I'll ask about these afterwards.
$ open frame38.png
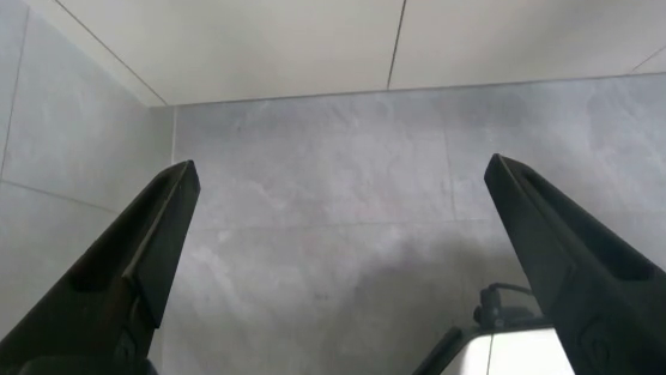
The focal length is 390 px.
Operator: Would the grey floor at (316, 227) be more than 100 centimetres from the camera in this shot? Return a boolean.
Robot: false
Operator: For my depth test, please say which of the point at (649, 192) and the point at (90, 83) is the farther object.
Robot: the point at (649, 192)
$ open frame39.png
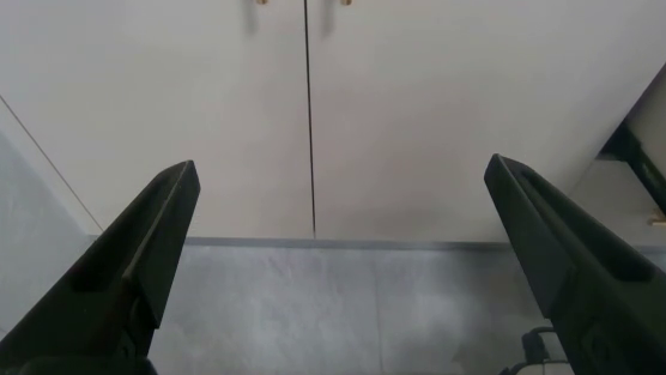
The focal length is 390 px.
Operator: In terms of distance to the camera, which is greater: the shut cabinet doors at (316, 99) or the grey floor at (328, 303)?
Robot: the grey floor
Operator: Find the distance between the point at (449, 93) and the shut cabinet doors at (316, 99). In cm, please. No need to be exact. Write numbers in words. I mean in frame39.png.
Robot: sixteen centimetres
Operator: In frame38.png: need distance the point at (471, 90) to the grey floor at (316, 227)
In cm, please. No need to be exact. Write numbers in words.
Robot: forty-one centimetres
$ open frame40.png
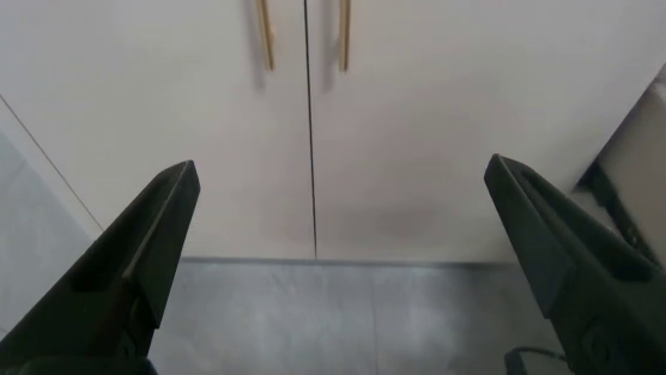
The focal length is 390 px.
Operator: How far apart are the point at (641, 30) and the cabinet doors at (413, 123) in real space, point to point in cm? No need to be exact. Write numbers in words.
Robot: twenty-four centimetres
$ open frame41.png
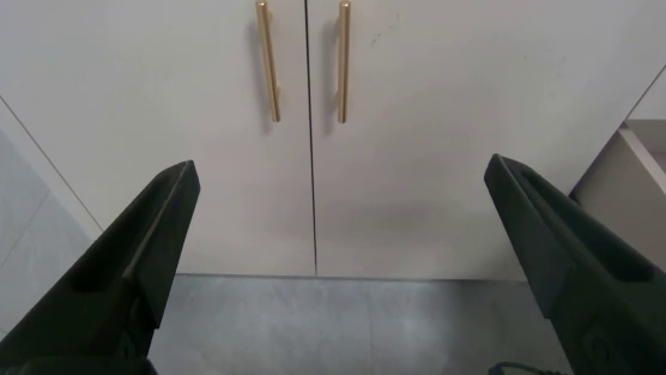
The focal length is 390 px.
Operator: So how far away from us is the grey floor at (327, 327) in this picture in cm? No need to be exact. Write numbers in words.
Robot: eighty-four centimetres
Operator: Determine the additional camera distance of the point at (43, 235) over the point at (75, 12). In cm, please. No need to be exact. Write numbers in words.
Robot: twenty-two centimetres
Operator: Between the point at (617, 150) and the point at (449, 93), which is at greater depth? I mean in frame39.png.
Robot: the point at (617, 150)
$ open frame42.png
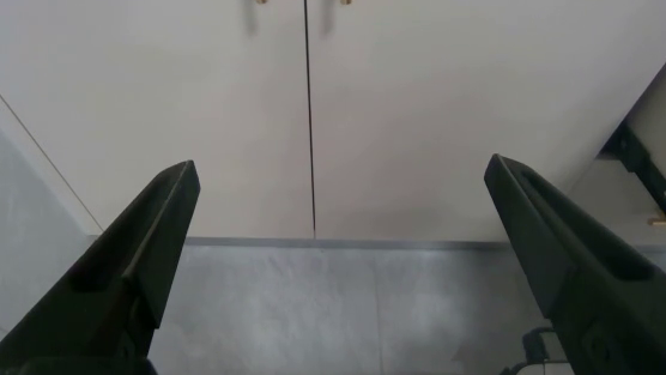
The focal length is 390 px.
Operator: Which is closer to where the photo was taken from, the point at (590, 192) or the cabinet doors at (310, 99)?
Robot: the cabinet doors at (310, 99)
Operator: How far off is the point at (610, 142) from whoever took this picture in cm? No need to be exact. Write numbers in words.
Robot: fifty-six centimetres
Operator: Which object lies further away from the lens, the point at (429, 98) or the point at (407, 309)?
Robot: the point at (407, 309)
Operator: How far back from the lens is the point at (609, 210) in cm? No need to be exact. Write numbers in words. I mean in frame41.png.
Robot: fifty-seven centimetres
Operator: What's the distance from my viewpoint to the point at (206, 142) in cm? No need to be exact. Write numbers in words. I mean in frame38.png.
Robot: seventy-six centimetres
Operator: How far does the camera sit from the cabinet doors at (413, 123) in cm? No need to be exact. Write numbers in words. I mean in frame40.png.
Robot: fifty centimetres
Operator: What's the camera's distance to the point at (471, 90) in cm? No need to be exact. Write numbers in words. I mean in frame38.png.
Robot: eighty centimetres
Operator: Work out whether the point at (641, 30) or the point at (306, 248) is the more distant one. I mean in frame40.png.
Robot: the point at (306, 248)
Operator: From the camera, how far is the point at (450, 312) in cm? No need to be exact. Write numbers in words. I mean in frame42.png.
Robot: seventy-three centimetres
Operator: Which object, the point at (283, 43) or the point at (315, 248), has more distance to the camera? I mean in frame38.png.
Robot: the point at (315, 248)
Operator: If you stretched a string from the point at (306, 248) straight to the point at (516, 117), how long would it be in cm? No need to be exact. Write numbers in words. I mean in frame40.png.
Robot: forty centimetres
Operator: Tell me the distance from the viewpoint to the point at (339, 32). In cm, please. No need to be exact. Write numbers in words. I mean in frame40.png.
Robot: forty centimetres
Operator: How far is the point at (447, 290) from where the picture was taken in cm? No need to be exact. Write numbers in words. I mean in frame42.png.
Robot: seventy-six centimetres
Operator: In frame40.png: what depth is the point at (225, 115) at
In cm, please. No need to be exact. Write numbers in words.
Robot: forty-eight centimetres
